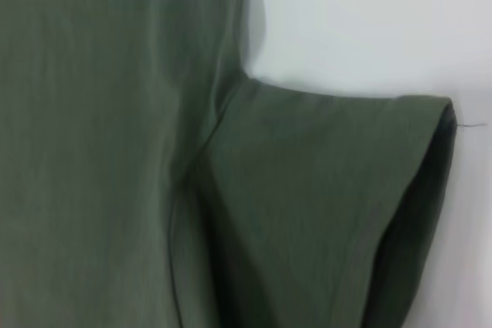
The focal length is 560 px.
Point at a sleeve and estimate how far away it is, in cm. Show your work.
Location: (321, 188)
Endpoints: (201, 212), (433, 234)
Size in the image = √((433 - 201)² + (234 - 212)²) = 233 px
True size ≈ 9.0 cm
Distance from the camera = focal length × true size / size in the image = 560 × 9.0 / 233 = 21.6 cm
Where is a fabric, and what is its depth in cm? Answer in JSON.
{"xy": [111, 194], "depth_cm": 27.5}
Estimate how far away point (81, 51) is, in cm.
31.0
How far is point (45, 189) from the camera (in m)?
0.30
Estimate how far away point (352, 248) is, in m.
0.21
